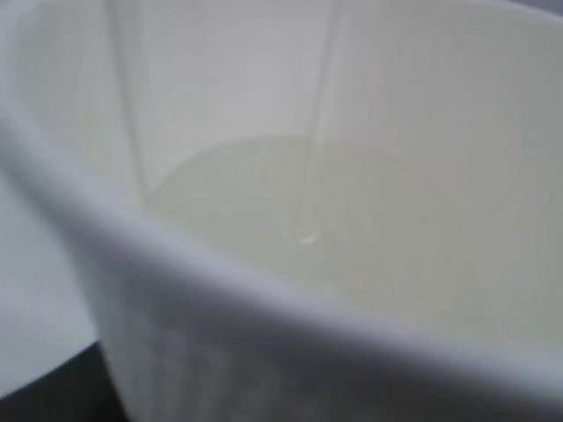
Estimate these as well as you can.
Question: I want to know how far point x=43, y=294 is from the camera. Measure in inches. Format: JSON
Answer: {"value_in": 9.6}

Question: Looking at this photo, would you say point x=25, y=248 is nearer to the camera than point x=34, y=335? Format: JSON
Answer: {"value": false}

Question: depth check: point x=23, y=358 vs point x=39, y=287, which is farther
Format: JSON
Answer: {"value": "point x=39, y=287"}

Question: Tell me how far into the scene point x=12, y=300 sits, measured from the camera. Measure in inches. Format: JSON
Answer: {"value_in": 9.3}

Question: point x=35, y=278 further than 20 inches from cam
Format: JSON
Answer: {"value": false}

